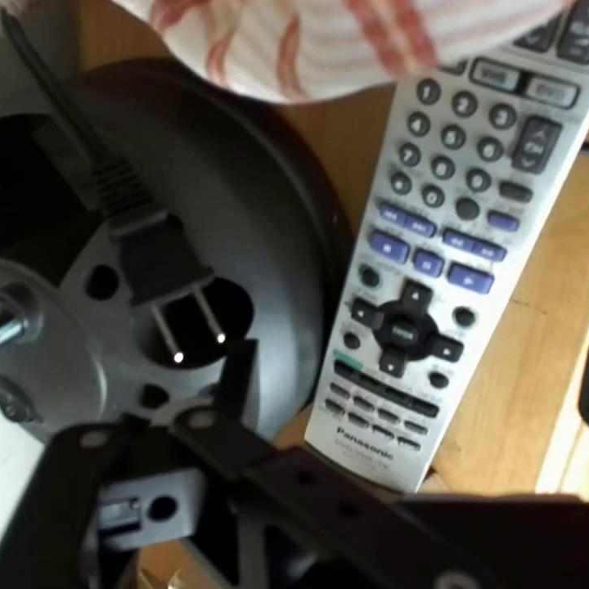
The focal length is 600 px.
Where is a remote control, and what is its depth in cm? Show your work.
Position in the image: (490, 121)
Endpoints: (374, 178), (530, 250)
Size in pixels = √((530 − 374)² + (250 − 178)²) = 172 px
Real size ≈ 5.0 cm
Depth = focal length × real size / size in pixels = 600 × 5.0 / 172 = 17.4 cm
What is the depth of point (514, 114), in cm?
15.7
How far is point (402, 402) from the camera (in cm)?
21.6
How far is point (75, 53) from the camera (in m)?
0.254
